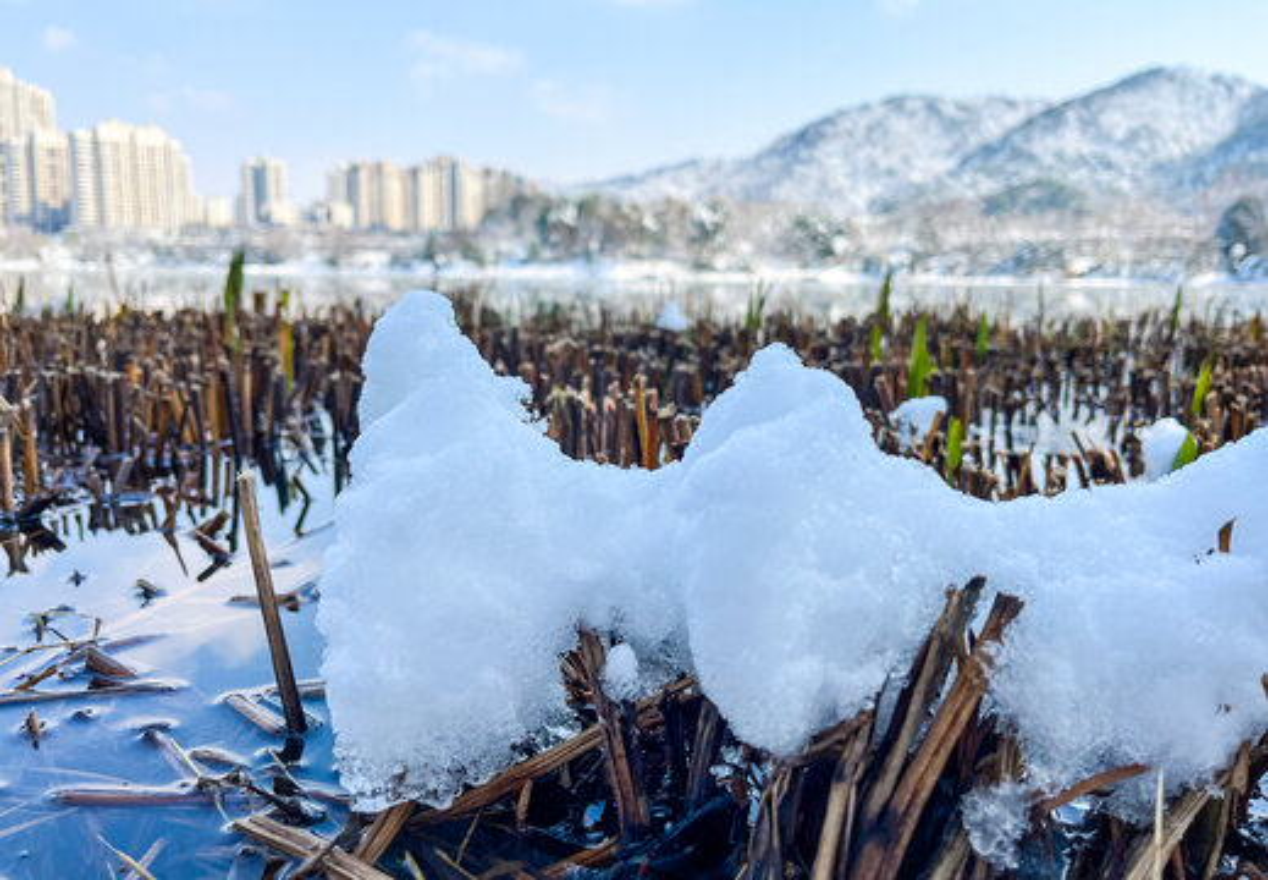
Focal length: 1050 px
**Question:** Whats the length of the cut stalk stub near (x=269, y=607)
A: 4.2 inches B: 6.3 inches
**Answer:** B: 6.3 inches

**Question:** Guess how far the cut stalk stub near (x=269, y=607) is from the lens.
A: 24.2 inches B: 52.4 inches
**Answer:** A: 24.2 inches

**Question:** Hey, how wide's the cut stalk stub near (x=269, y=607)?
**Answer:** 0.4 inches.

